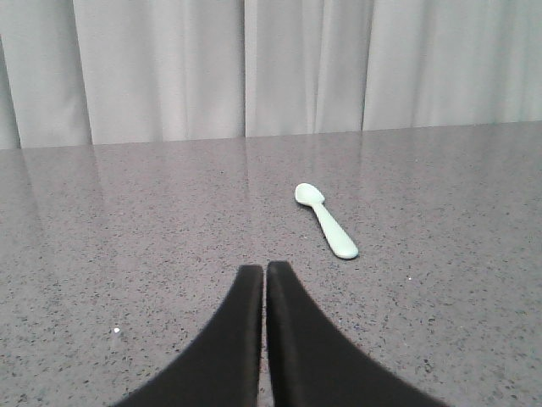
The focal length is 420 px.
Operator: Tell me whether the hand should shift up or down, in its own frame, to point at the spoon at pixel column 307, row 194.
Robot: Down.
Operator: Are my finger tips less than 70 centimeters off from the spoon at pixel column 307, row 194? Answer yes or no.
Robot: Yes.
